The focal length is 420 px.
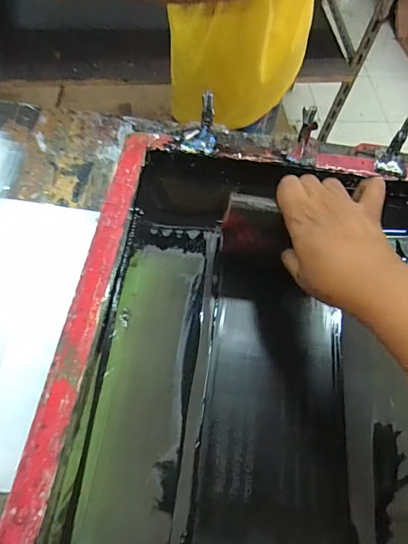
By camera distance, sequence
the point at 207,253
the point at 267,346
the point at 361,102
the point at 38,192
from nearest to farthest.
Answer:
the point at 267,346 < the point at 207,253 < the point at 38,192 < the point at 361,102

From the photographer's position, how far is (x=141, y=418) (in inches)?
14.61

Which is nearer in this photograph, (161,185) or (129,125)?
(129,125)

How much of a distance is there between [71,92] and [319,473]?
181.6 cm

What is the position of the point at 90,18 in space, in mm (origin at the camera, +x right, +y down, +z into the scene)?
(-305, -681, 1131)

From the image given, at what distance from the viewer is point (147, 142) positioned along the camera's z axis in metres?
0.515

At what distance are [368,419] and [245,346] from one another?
12.8 centimetres

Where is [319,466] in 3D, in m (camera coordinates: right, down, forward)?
(0.098, 0.164, 0.356)

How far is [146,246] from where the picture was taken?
0.471 meters

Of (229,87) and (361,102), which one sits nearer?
(229,87)

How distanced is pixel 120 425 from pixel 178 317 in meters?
0.116

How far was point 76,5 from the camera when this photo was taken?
110.7 centimetres

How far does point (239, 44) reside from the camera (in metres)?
0.675

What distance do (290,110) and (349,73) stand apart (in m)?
0.654

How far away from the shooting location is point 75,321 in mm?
385

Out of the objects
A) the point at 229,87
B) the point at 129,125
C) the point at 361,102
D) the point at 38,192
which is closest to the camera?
the point at 38,192

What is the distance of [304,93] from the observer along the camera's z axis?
1.968m

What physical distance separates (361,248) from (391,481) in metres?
0.203

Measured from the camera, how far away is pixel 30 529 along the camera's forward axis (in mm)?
297

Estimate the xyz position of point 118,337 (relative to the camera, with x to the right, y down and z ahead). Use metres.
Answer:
(-0.083, 0.063, 0.408)

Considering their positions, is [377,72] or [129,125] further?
[377,72]

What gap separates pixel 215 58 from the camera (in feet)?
2.322

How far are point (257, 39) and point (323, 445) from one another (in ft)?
1.951
